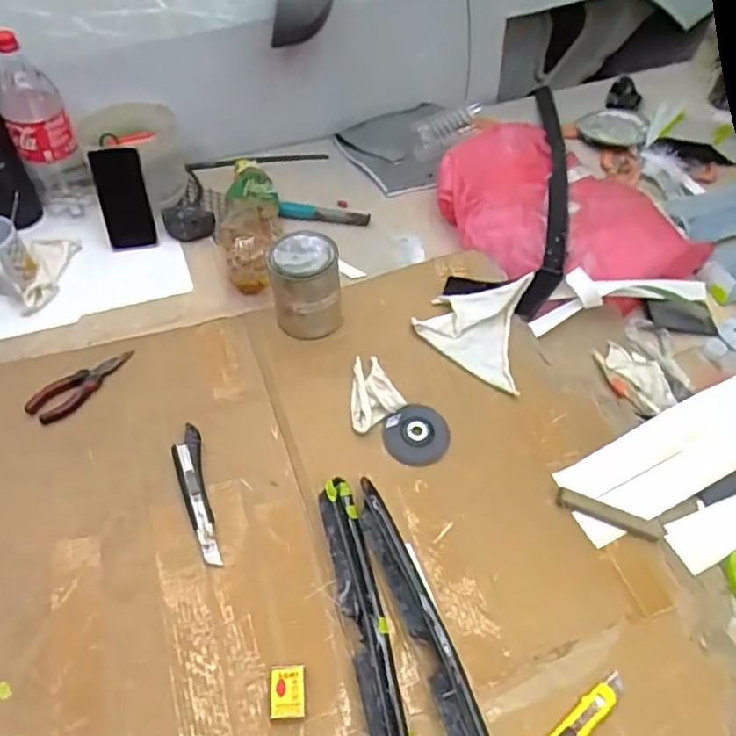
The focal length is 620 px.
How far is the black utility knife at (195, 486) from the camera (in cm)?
79.7
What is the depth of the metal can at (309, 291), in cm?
94.4
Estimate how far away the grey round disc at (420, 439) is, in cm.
86.9
